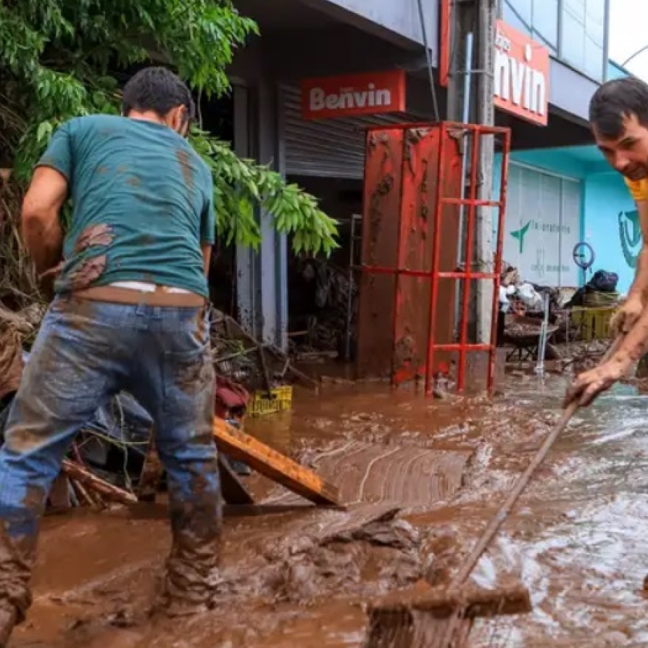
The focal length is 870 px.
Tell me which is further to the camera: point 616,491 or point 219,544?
point 616,491

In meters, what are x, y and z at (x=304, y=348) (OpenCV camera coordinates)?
(-0.27, 0.34, 12.13)

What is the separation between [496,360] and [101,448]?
19.0 feet

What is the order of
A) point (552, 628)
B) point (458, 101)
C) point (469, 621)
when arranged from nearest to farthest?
1. point (469, 621)
2. point (552, 628)
3. point (458, 101)

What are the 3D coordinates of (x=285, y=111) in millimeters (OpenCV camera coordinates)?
(-486, -2655, 11017)

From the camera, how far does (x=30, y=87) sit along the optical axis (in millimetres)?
5280

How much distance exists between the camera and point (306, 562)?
3.23m

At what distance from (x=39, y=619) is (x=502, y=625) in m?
1.51

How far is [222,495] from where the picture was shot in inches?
161

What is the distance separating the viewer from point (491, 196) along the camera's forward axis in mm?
9983

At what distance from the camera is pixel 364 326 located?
28.3ft

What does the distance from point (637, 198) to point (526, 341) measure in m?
8.23

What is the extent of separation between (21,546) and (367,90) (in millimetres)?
8786

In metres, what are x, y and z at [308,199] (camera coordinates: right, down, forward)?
(-0.11, -0.86, 6.05)

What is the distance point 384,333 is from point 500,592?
636 centimetres

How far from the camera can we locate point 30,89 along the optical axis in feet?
17.4

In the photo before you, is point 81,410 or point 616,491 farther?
point 616,491

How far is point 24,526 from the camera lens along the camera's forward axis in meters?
2.51

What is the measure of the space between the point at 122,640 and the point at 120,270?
3.70ft

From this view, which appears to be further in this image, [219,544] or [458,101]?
[458,101]

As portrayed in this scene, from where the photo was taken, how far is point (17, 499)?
2.51 meters

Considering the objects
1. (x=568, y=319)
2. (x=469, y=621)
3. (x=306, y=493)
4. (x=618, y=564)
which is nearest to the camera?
(x=469, y=621)

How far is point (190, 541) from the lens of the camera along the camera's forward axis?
2.91 meters
